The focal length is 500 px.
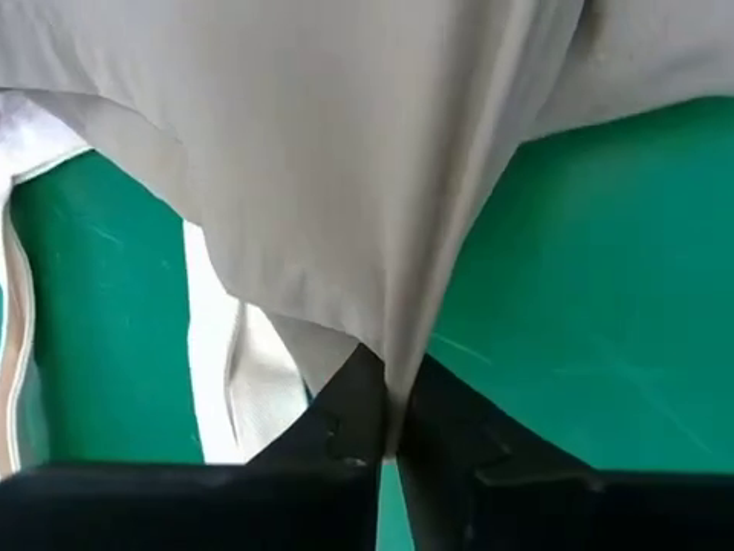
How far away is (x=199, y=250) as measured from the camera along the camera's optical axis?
168 mm

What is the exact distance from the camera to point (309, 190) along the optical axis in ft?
0.432

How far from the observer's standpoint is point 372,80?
12.2cm

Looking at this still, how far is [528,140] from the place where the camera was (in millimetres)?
134

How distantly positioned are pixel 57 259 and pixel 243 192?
4.78 inches

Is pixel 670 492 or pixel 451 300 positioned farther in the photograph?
pixel 451 300

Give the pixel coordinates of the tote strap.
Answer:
(6, 337)

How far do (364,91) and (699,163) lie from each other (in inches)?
3.16

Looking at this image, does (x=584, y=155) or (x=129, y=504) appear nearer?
(x=129, y=504)

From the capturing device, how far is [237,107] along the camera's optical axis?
0.138 meters

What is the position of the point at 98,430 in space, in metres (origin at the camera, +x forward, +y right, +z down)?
(0.203, -0.116, 0.067)

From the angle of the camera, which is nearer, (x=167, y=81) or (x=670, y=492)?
(x=670, y=492)

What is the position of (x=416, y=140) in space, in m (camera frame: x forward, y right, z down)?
(0.108, 0.010, -0.029)

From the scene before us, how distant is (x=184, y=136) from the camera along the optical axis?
5.81 inches

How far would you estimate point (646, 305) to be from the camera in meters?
0.128

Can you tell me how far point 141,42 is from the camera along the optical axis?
0.148 metres

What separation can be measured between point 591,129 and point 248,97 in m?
0.090

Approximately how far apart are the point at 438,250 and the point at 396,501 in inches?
3.54
